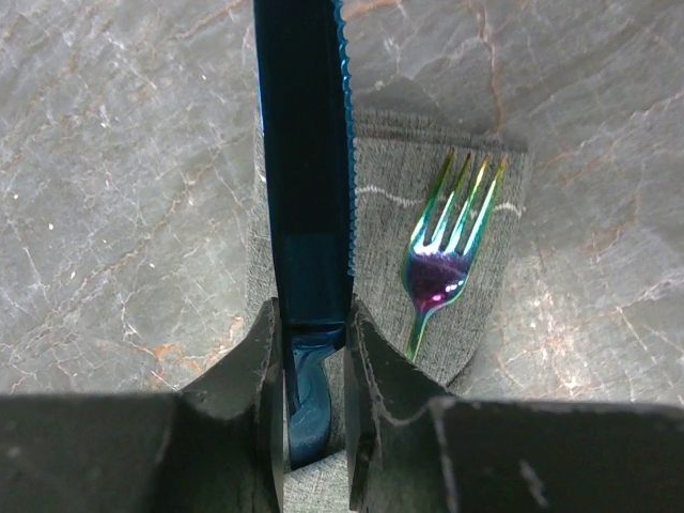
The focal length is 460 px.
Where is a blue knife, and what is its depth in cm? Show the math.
Location: (301, 59)
Edge pixels: (271, 234), (352, 228)
Size in the image = √((352 − 271)² + (234 − 228)²) = 81 px
Real size ≈ 2.0 cm
Depth = focal length × real size / size in the image = 460 × 2.0 / 81 = 11.4 cm
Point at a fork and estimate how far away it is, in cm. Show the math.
Location: (437, 261)
Edge pixels: (410, 240), (471, 262)
Size in the image = √((471 − 410)² + (262 − 240)²) = 65 px
Real size ≈ 2.3 cm
Depth = focal length × real size / size in the image = 460 × 2.3 / 65 = 16.3 cm
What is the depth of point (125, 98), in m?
0.212
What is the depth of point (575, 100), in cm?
16.3
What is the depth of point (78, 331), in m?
0.249
